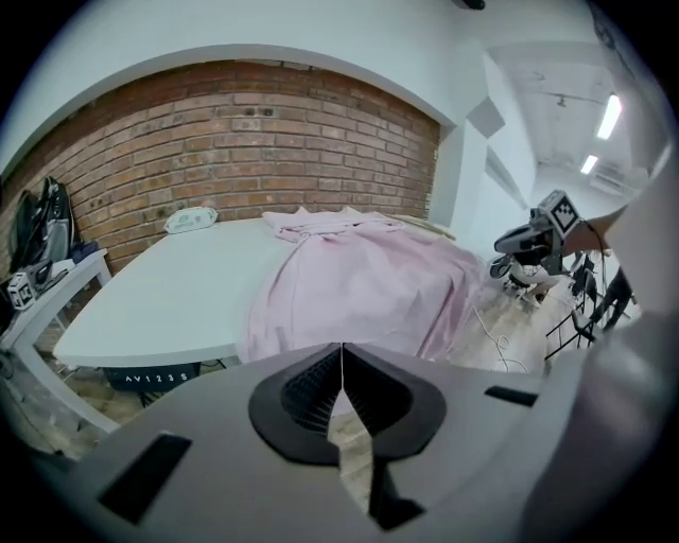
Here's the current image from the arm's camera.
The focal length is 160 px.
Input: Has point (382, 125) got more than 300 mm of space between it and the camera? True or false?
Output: True.
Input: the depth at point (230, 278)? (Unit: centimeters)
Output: Around 23.0 cm.
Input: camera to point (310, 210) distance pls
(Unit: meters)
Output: Maybe 0.704 m.
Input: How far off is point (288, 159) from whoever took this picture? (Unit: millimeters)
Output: 563 mm.
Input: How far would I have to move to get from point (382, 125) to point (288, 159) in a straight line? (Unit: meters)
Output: Close to 0.521 m.
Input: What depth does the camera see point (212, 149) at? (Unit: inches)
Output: I'd estimate 16.3 in.
